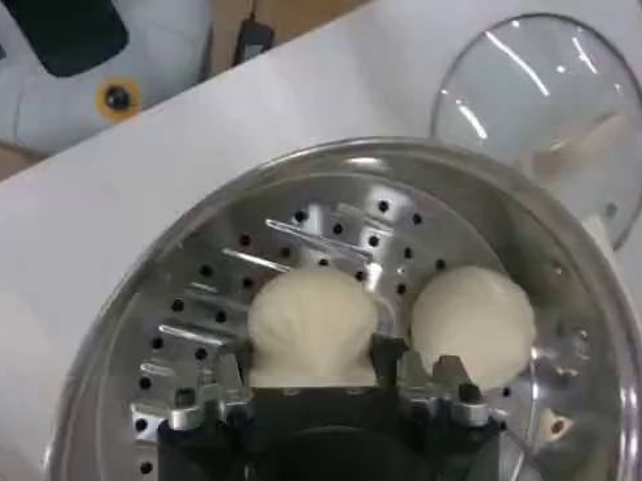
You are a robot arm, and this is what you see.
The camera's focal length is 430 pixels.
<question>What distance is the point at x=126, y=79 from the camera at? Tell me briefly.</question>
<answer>811 mm, roughly.</answer>
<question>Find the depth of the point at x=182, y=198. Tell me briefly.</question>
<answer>The depth is 378 mm.</answer>
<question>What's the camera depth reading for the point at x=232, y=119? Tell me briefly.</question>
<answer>395 mm from the camera.</answer>
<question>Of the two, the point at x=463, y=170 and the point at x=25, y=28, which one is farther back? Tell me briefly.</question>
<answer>The point at x=25, y=28, it's more distant.</answer>
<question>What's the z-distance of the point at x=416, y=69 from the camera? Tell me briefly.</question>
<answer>It's roughly 457 mm from the lens.</answer>
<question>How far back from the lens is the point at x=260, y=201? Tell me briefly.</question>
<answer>Approximately 243 mm.</answer>
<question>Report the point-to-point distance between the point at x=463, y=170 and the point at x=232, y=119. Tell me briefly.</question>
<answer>Close to 256 mm.</answer>
